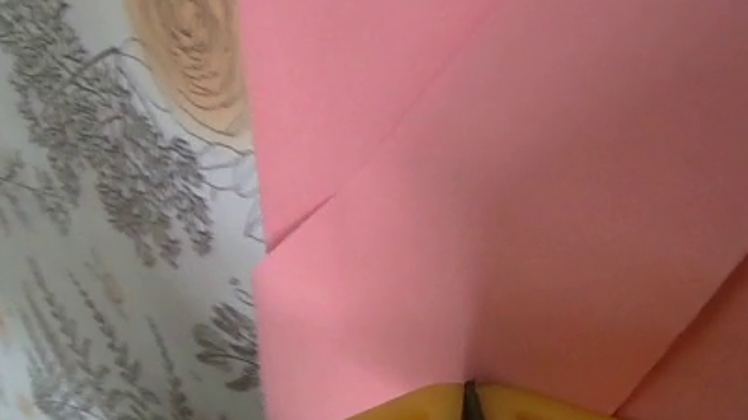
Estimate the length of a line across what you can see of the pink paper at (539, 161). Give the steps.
Real size ≈ 3.4 cm
Edge pixels: (441, 77), (702, 303)
Size in pixels = sqrt((702 - 441)^2 + (303 - 77)^2) = 345 px
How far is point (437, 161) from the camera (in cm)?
8.2
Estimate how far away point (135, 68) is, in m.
0.127
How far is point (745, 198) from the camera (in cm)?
6.1
